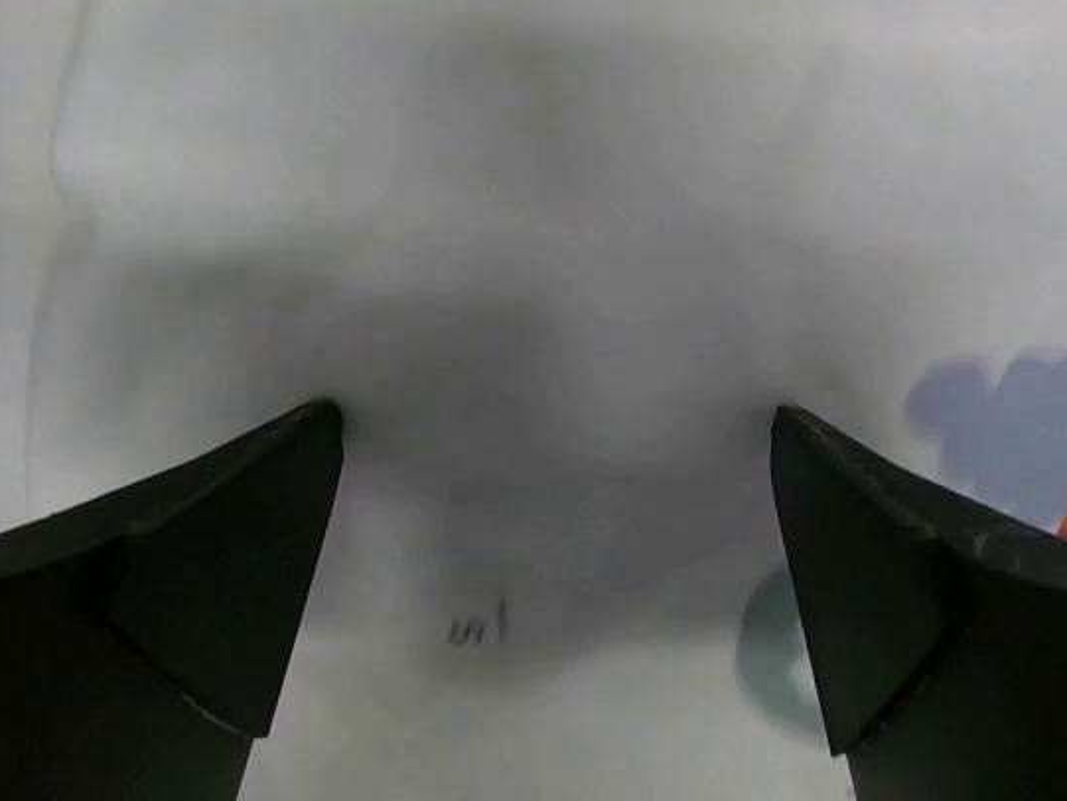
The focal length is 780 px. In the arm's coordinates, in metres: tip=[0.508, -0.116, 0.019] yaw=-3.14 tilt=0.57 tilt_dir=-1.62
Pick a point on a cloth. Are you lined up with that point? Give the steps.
Cloth: at (569, 160)
Spot straight below the gripper: (550, 421)
Error right in the picture ≈ 0.004 m
Error up in the picture ≈ 0.050 m
Picture right, in the arm's axes = (cos(yaw), sin(yaw)) = (cos(-3.14), sin(-3.14)) = (-1.000, -0.002)
Picture up, in the arm's axes = (-sin(yaw), cos(yaw)) = (0.002, -1.000)
Move = error right × picture right + error up × picture up = 0.004 × (-1.000, -0.002) + 0.050 × (0.002, -1.000) = (-0.004, -0.050) m
Target = tip + move = (0.508, -0.116) + (-0.004, -0.050) = (0.504, -0.166) m
Length of the move = √((-0.004)² + (-0.050)²) = 0.050 m
Lined up (within 0.02 m)? 0.050 ≥ 0.02, so no
